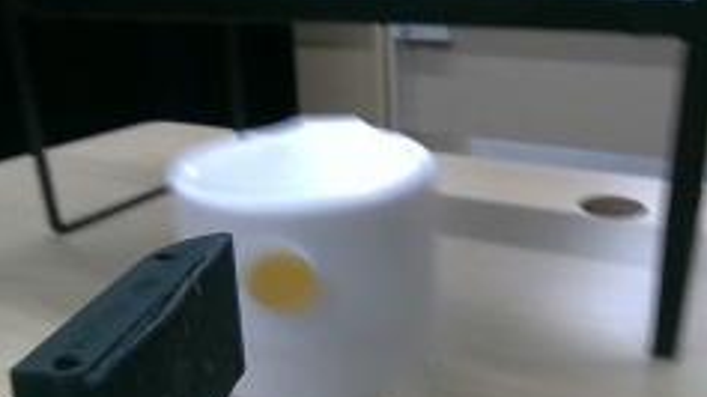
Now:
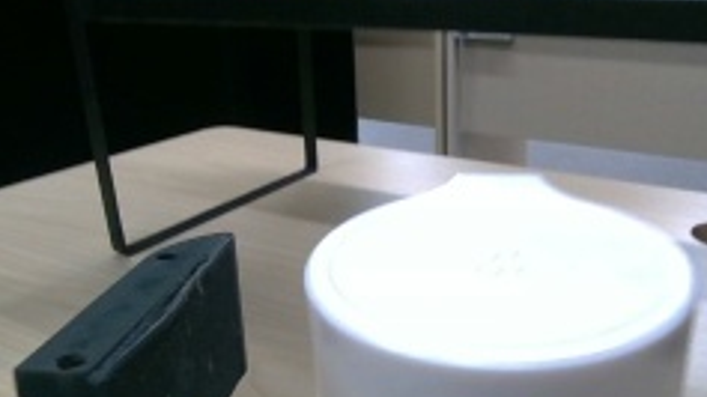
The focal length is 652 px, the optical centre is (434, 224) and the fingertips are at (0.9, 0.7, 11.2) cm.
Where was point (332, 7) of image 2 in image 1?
[248, 3]
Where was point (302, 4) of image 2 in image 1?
[221, 0]
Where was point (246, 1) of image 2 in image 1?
out of view
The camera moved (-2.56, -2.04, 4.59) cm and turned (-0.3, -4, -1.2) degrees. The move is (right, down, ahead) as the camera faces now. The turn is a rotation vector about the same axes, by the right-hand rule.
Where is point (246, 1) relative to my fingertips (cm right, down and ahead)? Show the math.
Match in image 1: out of view, so can't triangulate
Estimated depth ≈ 29.3 cm
Right of the camera = (x − centre x) × depth / focal length = (246 − 434) × 29.3 / 652 = -8.4 cm
Down from the camera = (y − centre y) × depth / focal length = (1 − 224) × 29.3 / 652 = -10.0 cm
From the fingertips = (right, down, depth) − fingertips = (-8.4, -10.0, 29.3) − (0.9, 0.7, 11.2) = (-9.3, -10.7, 18.1) cm
Between the fingers? no
